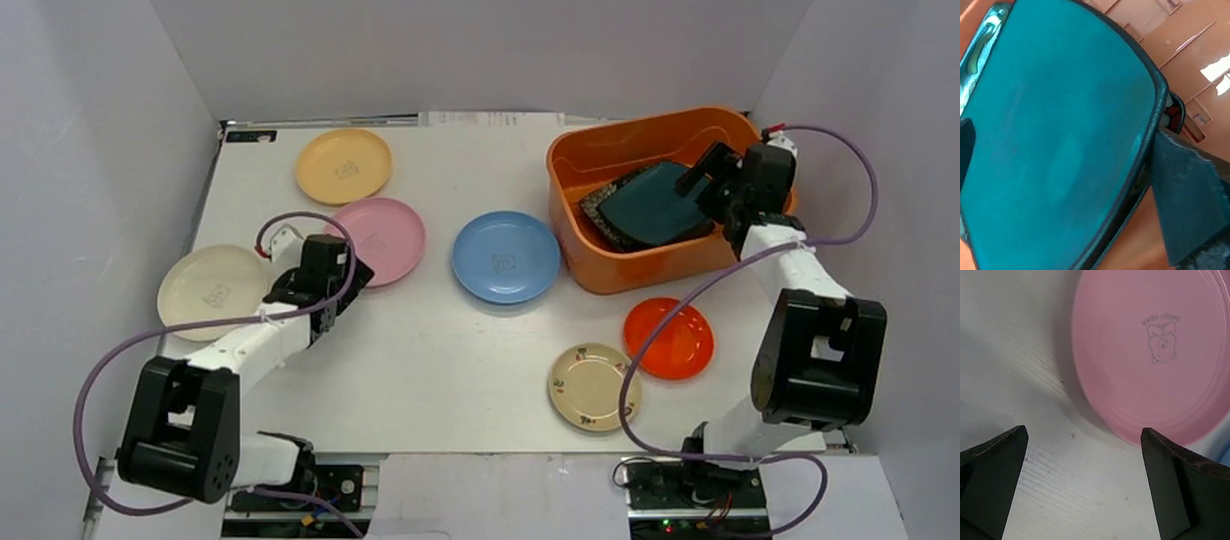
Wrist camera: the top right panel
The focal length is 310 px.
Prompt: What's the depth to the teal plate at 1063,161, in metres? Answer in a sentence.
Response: Looking through the camera, the teal plate at 1063,161 is about 0.177 m away.

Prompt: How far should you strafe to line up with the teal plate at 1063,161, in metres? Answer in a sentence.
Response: Seen from the wrist camera, the teal plate at 1063,161 is offset from the fingertips by 0.002 m right.

